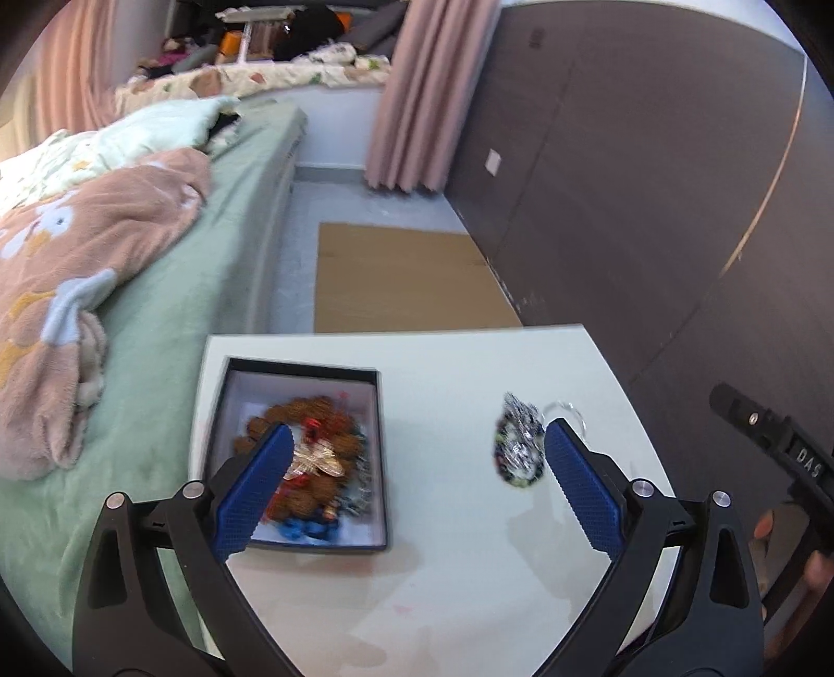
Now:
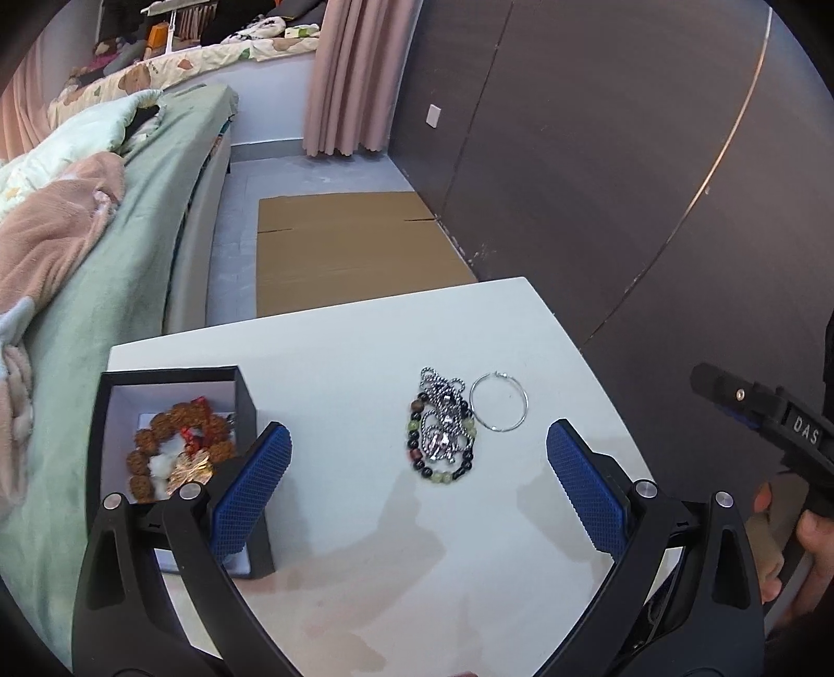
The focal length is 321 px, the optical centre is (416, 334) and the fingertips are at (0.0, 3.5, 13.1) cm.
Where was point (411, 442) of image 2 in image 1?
[497, 450]
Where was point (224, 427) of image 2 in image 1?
[351, 424]
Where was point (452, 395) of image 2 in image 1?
[531, 416]
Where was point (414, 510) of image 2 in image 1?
[497, 507]
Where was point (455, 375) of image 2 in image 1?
[529, 401]
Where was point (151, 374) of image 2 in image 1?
[276, 366]
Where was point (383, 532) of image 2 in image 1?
[472, 524]
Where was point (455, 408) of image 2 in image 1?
[534, 427]
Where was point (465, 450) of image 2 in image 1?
[538, 461]
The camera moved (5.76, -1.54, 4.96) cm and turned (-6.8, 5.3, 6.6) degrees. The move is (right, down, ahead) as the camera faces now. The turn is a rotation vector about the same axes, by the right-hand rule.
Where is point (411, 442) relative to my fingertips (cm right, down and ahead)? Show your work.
In image 1: (497, 450)
Lens distortion: too large to triangulate
Depth ≈ 21.6 cm
Right of the camera ≈ -0.3 cm
Down from the camera ≈ 7.6 cm
From the fingertips = (right, down, depth) − fingertips = (-0.3, 7.6, 21.6) − (0.0, 3.5, 13.1) = (-0.3, 4.1, 8.5) cm
Is that point where the fingertips would close? no
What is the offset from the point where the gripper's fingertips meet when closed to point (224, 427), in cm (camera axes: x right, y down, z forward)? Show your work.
In image 1: (351, 424)
Lens distortion: too large to triangulate
Depth ≈ 16.7 cm
Right of the camera ≈ -11.9 cm
Down from the camera ≈ 5.8 cm
From the fingertips = (right, down, depth) − fingertips = (-11.9, 5.8, 16.7) − (0.0, 3.5, 13.1) = (-11.9, 2.3, 3.6) cm
Is that point where the fingertips would close? no
